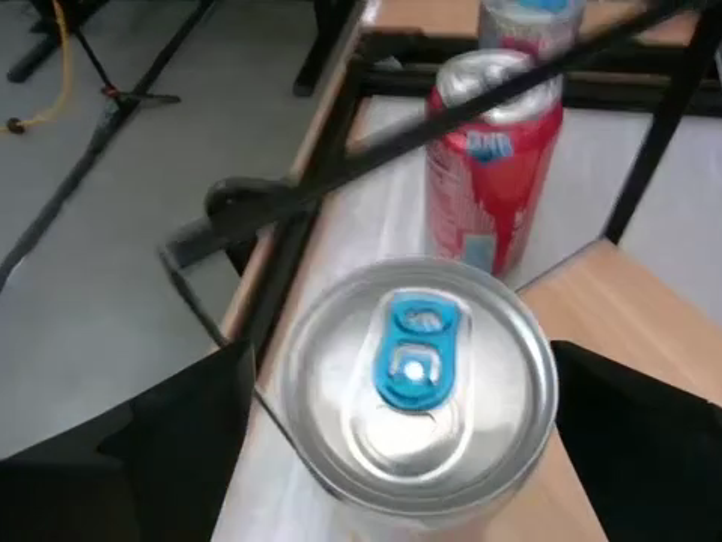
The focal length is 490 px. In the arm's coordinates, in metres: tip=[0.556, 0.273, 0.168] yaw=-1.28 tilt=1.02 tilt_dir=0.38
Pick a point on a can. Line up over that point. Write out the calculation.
Can: pixel (421, 369)
Where the gripper would land: (395, 361)
Gap right in the image: about 0.006 m
Gap up in the image: about -0.010 m
Image right, in the arm's axes = (cos(yaw), sin(yaw)) = (cos(-1.28), sin(-1.28)) = (0.287, -0.958)
Image up, in the arm's axes = (-sin(yaw), cos(yaw)) = (0.958, 0.287)
Move = gap right * image right + gap up * image up = 0.006 * (0.287, -0.958) + (-0.010) * (0.958, 0.287) = (-0.008, -0.009) m
Target = tip + move = (0.556, 0.273) + (-0.008, -0.009) = (0.548, 0.264) m
Distance to move = sqrt((-0.008)^2 + (-0.009)^2) = 0.012 m
Lined up already (within 0.02 m)? 0.012 < 0.02, so yes
